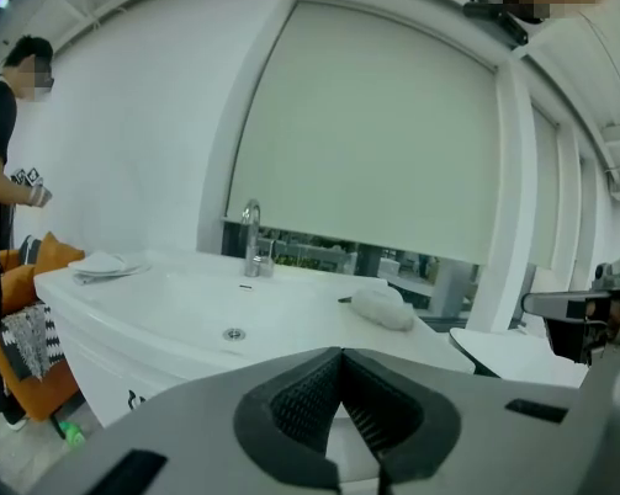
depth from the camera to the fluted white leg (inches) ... Fluted white leg not found
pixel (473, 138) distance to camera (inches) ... 31.0
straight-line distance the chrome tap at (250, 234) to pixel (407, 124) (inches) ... 37.1
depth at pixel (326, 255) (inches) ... 60.7
